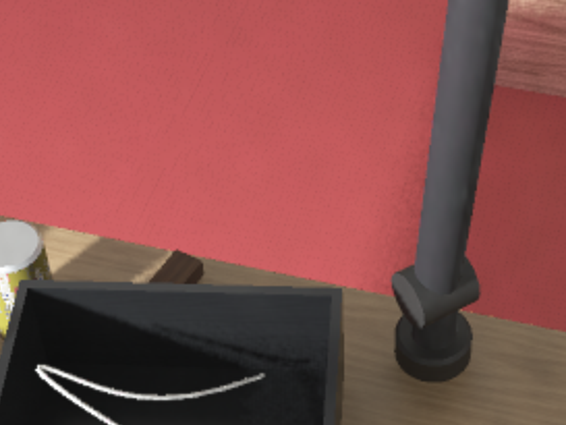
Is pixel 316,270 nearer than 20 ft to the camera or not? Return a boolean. True
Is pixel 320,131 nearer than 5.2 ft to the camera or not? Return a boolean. False
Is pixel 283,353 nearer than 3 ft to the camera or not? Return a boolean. False
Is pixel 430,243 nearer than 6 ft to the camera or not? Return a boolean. True
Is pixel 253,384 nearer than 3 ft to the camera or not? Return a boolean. False
